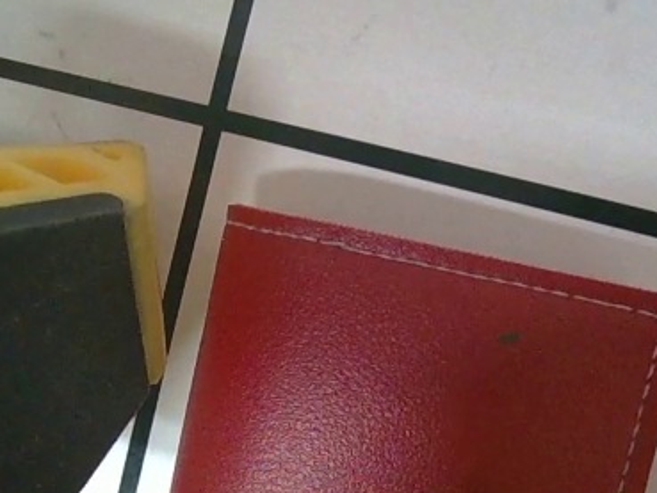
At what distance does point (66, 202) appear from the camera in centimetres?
9.5

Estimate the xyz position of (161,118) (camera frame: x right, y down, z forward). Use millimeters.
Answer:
(-32, -24, 141)

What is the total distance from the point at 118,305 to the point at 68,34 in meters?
0.072

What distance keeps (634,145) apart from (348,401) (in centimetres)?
6.1

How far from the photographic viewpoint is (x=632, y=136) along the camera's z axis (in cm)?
11.2

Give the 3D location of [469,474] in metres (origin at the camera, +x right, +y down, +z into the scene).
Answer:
(0.020, 0.033, 0.097)

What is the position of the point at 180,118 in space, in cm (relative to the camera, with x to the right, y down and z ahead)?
(-2.8, -2.4, 14.0)

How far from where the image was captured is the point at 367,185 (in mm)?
126

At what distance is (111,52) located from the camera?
145 mm

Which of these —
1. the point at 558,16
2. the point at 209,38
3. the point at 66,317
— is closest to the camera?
the point at 66,317

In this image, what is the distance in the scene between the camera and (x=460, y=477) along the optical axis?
97 mm

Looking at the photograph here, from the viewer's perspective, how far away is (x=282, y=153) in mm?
132

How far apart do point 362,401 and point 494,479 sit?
0.023 m

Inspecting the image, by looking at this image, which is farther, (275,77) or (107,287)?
(275,77)

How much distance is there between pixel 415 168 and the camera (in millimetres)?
123

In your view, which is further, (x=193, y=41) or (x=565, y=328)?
(x=193, y=41)

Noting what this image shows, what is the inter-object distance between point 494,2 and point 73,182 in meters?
0.074

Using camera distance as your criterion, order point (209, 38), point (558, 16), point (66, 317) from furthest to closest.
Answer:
point (209, 38) > point (558, 16) > point (66, 317)

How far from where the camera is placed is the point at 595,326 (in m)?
0.093

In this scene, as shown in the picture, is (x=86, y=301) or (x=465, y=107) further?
(x=465, y=107)

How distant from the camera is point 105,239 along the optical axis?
9.6cm

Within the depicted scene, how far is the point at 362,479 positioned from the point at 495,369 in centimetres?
2.7

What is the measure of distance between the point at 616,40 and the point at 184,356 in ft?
0.312
